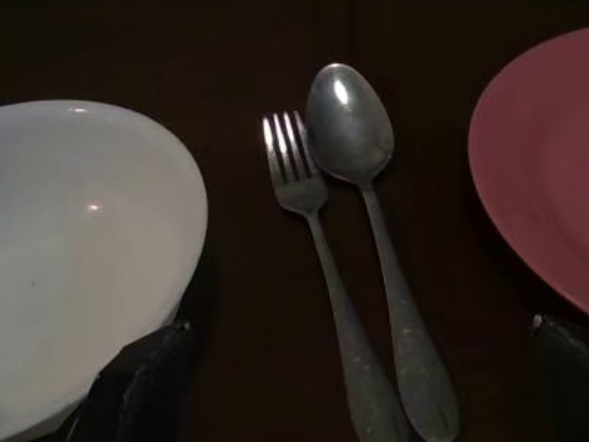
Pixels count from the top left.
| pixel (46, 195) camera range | 27.0 centimeters |
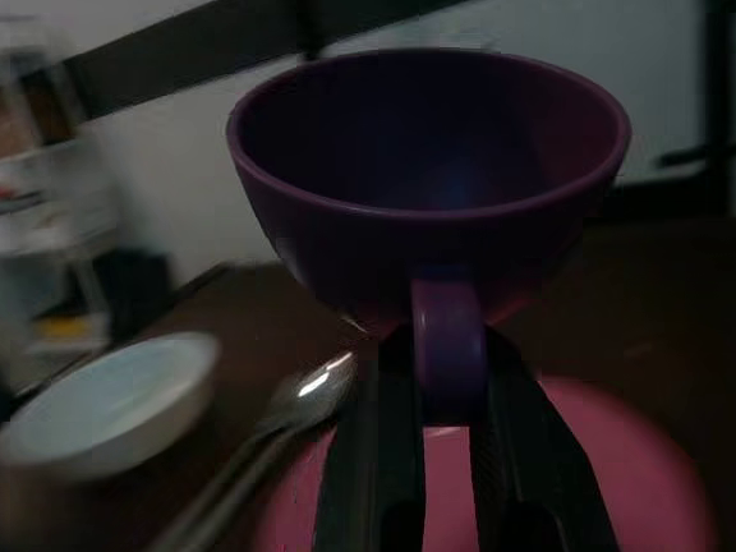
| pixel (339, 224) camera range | 9.1 centimeters |
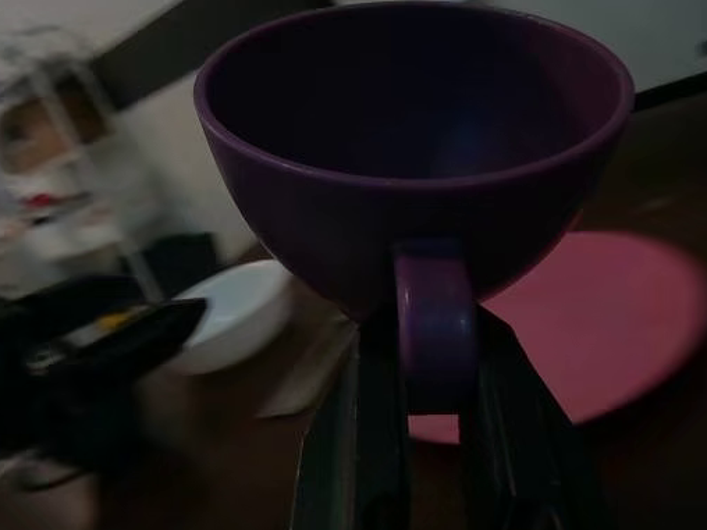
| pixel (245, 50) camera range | 13.5 centimeters |
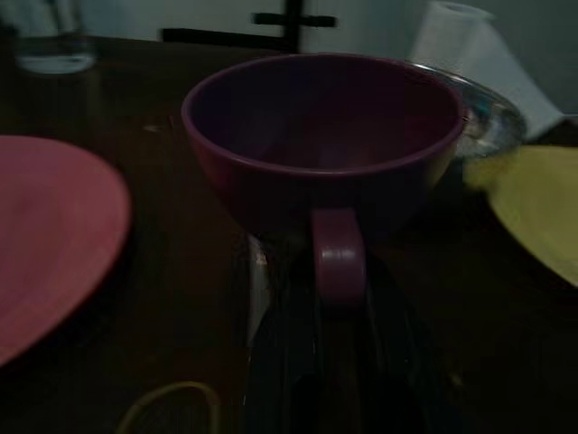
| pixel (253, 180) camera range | 9.6 centimeters |
